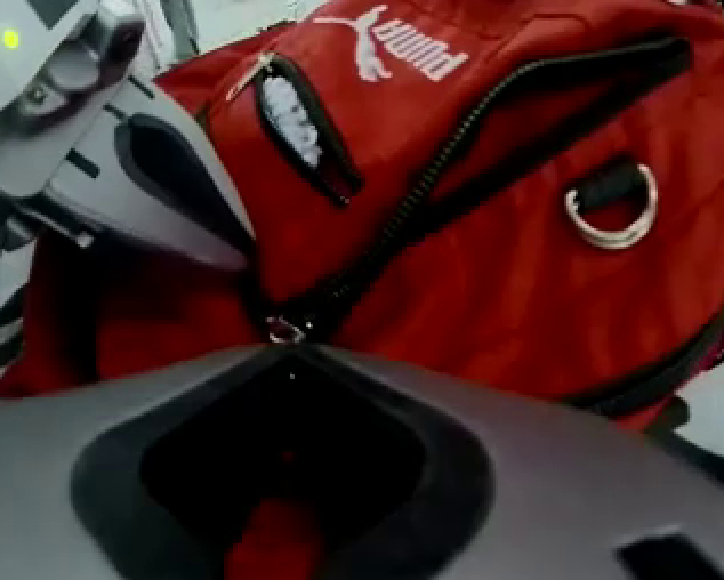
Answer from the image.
(1) Camera-to-pixel (197, 97) range? Report lengths in inches.
Solution: Pixel (197, 97) lies at roughly 8.4 in from the camera.
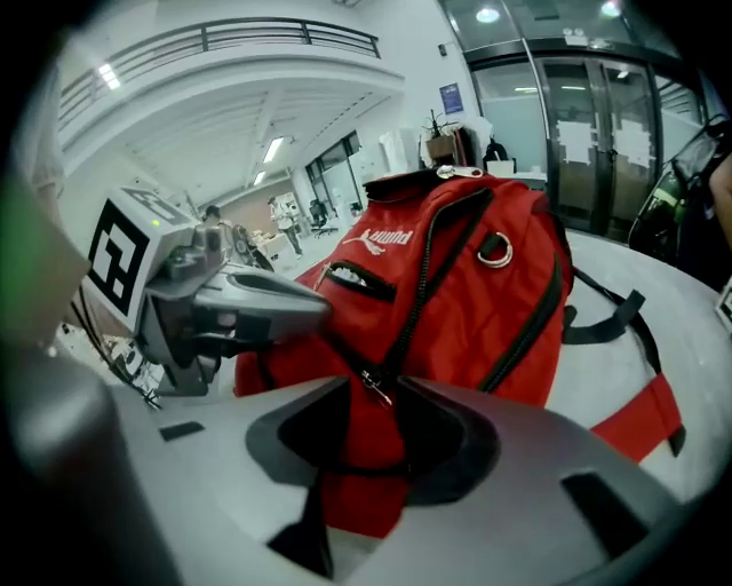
(2) Camera-to-main black zipper @ (423, 286) range? Report lengths in inches.
Solution: The main black zipper @ (423, 286) lies at roughly 5.4 in from the camera.
